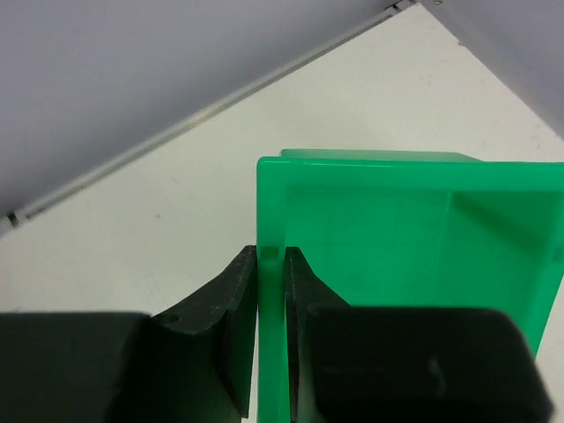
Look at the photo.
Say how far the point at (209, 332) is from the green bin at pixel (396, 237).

Straight line: 17.0 cm.

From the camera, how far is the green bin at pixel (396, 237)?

The depth is 21.0 cm.

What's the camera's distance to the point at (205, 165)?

44.3 cm.

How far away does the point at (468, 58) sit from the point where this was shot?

The depth is 48.0 cm.

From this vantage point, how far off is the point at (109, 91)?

The camera is 40.8 cm from the point at (109, 91).

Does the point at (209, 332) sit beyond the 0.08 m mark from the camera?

nope

